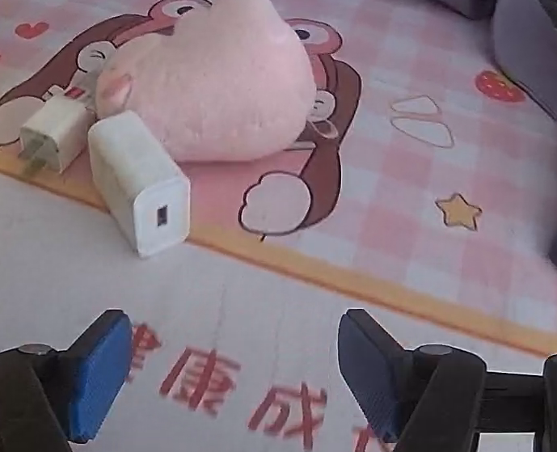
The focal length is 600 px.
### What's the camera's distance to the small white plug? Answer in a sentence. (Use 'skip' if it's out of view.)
The small white plug has a depth from the camera of 28 centimeters.

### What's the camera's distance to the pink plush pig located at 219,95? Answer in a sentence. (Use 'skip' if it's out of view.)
The image puts the pink plush pig located at 219,95 at a depth of 27 centimeters.

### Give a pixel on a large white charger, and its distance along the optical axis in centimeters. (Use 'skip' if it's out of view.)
142,196, 24 centimeters

